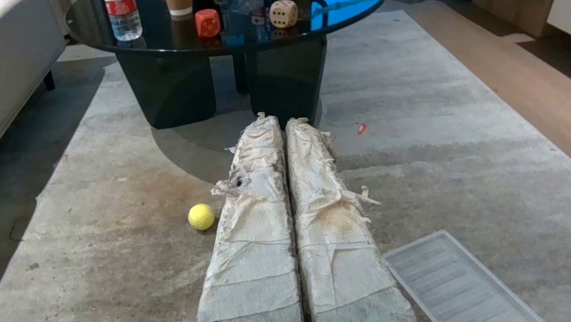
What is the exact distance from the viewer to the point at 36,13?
4.613 feet

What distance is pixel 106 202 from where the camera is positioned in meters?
1.11

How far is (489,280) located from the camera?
0.90m

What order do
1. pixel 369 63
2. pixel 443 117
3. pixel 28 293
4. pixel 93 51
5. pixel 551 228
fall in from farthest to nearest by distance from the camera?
pixel 93 51
pixel 369 63
pixel 443 117
pixel 551 228
pixel 28 293

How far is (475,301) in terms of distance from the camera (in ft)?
2.82

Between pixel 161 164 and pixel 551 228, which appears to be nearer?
pixel 551 228

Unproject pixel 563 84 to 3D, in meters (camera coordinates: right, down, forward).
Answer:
(0.995, -0.276, 1.566)

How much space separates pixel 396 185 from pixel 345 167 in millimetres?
152

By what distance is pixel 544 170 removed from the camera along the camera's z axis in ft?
3.88

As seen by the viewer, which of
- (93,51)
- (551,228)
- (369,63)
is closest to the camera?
(551,228)

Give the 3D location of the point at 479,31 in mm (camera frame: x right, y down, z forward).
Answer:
(892, -597, 1976)

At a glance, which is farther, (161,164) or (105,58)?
(105,58)

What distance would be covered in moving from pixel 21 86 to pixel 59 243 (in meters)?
0.61

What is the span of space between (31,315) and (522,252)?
3.568 feet

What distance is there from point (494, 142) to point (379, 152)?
348 mm

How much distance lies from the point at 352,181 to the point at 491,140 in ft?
1.55

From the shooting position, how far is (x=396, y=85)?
5.242ft

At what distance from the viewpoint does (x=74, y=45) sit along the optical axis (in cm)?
206.3

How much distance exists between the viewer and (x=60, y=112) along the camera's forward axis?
59.89 inches

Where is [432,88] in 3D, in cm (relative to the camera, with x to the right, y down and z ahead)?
(53.5, -26.4, 156.0)

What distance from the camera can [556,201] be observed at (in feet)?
3.55

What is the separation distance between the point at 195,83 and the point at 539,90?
3.992 feet

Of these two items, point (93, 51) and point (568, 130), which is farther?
point (93, 51)
